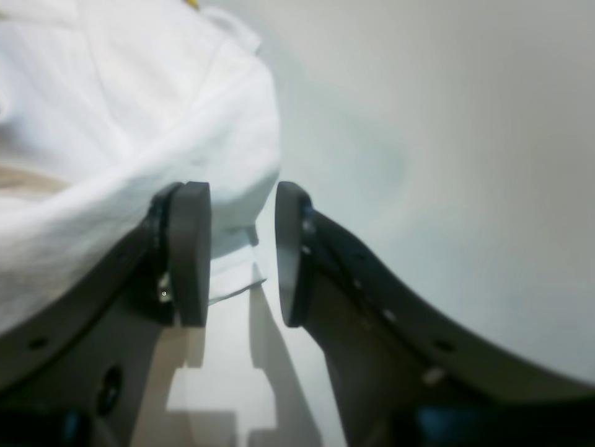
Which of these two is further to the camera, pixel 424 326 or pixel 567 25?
pixel 567 25

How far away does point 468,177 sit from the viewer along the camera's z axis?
9.04 inches

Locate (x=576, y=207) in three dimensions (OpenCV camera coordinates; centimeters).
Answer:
(17.5, -1.0, 23.3)

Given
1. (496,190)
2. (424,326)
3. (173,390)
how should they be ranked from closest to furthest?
(424,326) < (173,390) < (496,190)

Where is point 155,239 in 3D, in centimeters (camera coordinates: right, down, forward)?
(-3.6, 0.4, 8.3)

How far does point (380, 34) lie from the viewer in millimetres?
264

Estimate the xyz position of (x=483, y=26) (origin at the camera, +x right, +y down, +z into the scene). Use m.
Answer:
(0.143, -0.153, 0.279)

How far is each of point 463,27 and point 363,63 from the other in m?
0.090

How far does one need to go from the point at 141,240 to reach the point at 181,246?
0.010 m

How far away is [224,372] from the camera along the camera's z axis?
16.9cm

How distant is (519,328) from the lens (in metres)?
0.199

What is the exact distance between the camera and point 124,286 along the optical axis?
68 millimetres

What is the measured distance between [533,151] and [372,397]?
24.1 centimetres

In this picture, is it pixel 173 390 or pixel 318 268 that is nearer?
pixel 318 268

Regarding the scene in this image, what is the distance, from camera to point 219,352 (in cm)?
17.2

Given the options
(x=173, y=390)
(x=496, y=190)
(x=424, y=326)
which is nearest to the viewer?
(x=424, y=326)

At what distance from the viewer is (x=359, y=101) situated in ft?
0.783

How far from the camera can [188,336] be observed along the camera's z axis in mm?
171

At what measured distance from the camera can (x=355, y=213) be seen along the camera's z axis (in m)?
0.208

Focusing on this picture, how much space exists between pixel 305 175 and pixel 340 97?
0.219ft

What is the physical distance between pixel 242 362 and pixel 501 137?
0.222m

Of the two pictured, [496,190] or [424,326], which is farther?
[496,190]

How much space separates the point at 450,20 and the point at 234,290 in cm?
26.4
